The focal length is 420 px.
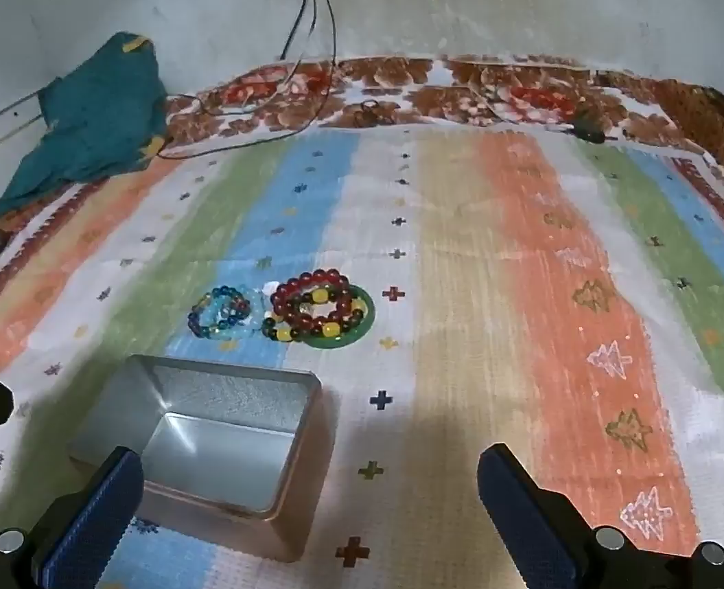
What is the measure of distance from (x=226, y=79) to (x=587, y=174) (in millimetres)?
914

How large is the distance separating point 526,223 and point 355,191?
21.9 centimetres

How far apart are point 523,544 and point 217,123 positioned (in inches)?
37.81

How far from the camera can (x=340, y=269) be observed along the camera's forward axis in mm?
412

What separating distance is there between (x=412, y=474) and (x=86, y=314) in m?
0.387

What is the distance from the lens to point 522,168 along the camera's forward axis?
56.6cm

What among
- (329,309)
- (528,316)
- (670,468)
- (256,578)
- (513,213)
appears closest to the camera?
(256,578)

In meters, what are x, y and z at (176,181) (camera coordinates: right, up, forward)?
(-0.309, 0.199, 0.654)

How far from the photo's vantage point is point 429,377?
302 mm

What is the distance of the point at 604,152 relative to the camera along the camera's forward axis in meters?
0.622

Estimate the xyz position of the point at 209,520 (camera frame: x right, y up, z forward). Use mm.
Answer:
(-76, -114, 183)

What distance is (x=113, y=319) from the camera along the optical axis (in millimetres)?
388

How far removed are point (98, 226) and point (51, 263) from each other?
100mm

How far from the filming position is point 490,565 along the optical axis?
190 mm

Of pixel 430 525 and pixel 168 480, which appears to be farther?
pixel 168 480

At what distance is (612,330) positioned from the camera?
1.055 ft

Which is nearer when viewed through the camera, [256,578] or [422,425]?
[256,578]

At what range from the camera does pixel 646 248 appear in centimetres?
41.4

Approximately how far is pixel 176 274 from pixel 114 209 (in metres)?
0.299

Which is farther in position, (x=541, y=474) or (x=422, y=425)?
(x=422, y=425)

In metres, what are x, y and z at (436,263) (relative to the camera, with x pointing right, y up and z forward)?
(0.072, 0.031, 0.403)

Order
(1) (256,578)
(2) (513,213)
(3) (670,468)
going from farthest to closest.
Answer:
(2) (513,213)
(3) (670,468)
(1) (256,578)

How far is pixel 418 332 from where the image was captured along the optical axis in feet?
1.109
